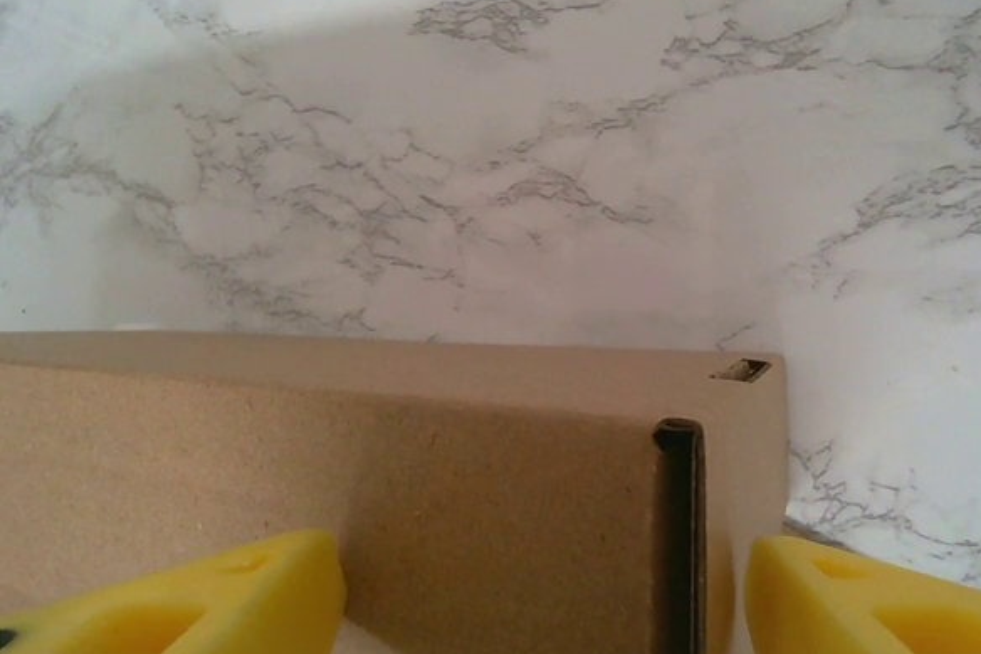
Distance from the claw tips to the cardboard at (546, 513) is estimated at 0.014 meters.
